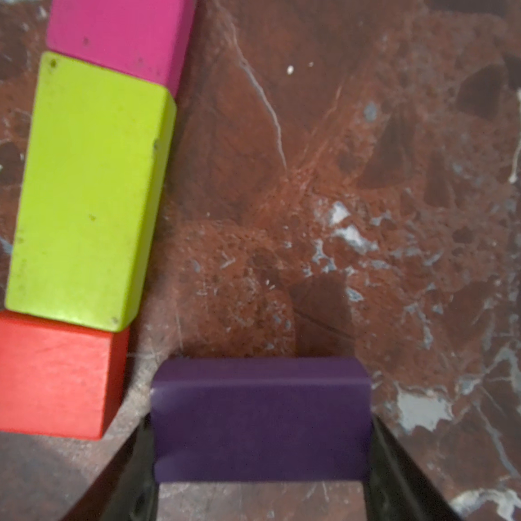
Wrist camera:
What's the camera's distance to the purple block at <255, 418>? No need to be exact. About 8 centimetres from the camera.
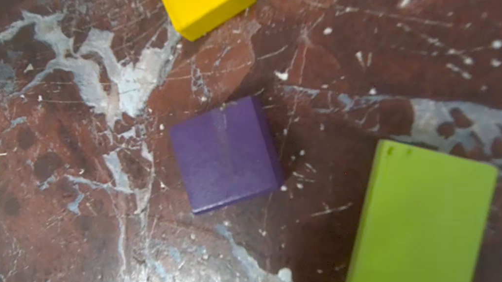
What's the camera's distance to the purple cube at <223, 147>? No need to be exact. About 11 centimetres from the camera.
